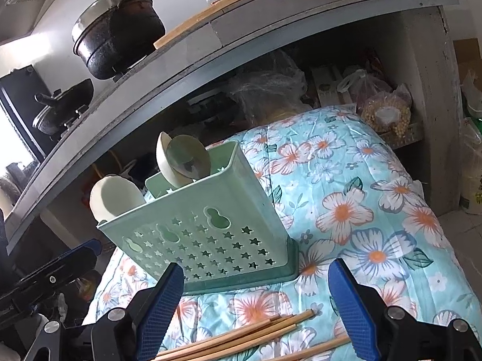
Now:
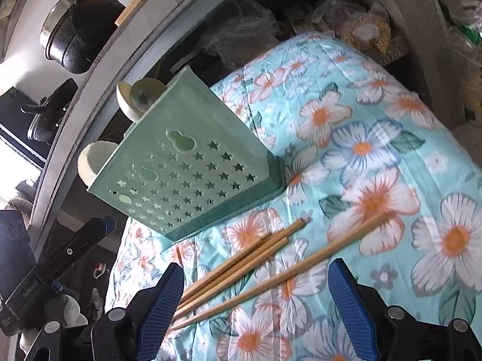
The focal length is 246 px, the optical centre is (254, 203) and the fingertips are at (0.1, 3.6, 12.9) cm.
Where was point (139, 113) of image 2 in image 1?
[177, 174]
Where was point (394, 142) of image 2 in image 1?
[406, 257]
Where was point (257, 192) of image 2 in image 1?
[271, 273]
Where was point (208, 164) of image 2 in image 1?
[235, 243]
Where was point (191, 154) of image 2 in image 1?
[222, 232]
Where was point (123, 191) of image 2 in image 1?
[137, 240]
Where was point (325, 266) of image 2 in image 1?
[328, 356]
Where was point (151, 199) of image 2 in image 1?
[163, 255]
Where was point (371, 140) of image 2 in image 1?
[386, 251]
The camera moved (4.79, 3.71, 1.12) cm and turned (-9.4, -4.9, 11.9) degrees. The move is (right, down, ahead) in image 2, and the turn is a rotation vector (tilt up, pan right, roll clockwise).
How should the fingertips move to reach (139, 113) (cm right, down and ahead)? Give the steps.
Match in image 1: (177, 174)
Lens distortion: too large to triangulate
Depth: about 19.0 cm
Right of the camera: about -10.1 cm
Down from the camera: about -8.0 cm
From the fingertips = (right, down, depth) - fingertips = (-10.1, -8.0, 19.0) - (0.1, 3.6, 12.9) = (-10.2, -11.6, 6.1) cm
Would closing now pinch that exact spot? no
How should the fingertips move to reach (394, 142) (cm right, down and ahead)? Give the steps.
Match in image 1: (406, 257)
Lens distortion: too large to triangulate
Depth: about 17.1 cm
Right of the camera: about 11.3 cm
Down from the camera: about -5.0 cm
From the fingertips = (right, down, depth) - fingertips = (11.3, -5.0, 17.1) - (0.1, 3.6, 12.9) = (11.2, -8.6, 4.2) cm
Would closing now pinch that exact spot? no
